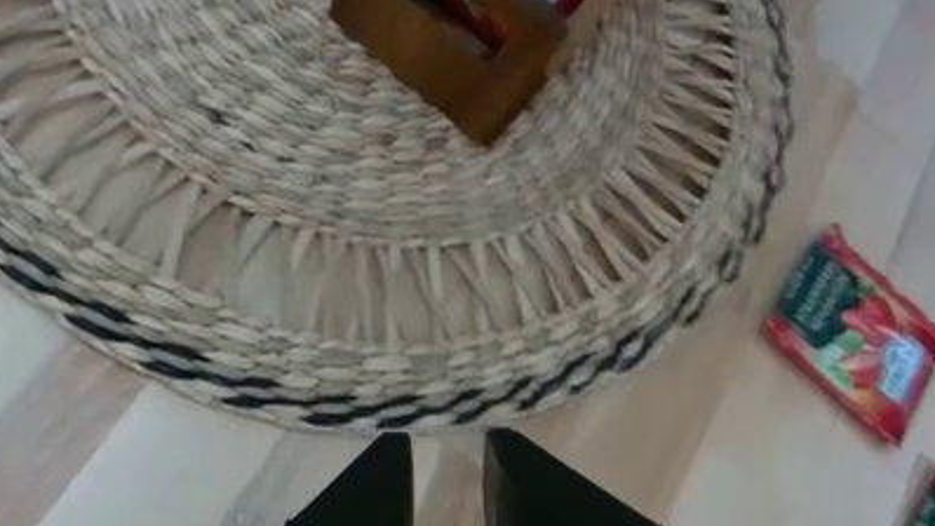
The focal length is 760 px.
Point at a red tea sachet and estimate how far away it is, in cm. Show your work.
Position in the image: (844, 327)
Edges: (793, 274), (924, 392)
Size in pixels = sqrt((924 - 793)^2 + (392 - 274)^2) = 176 px
Actual size: about 7.4 cm
Depth = focal length * actual size / size in pixels = 760 * 7.4 / 176 = 32.0 cm
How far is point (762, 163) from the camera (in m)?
0.322
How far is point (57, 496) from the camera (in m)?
0.224
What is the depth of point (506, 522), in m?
0.090
